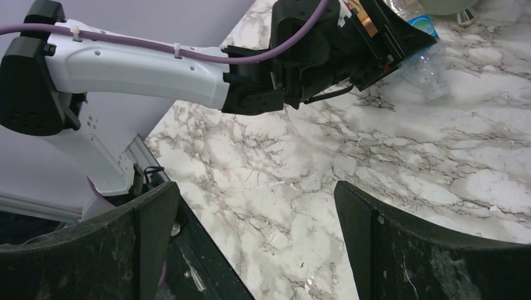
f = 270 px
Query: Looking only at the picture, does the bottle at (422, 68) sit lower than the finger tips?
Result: no
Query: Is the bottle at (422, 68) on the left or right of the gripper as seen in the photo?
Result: right
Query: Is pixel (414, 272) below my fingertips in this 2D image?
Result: yes
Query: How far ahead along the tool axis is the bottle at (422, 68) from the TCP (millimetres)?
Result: approx. 302 millimetres
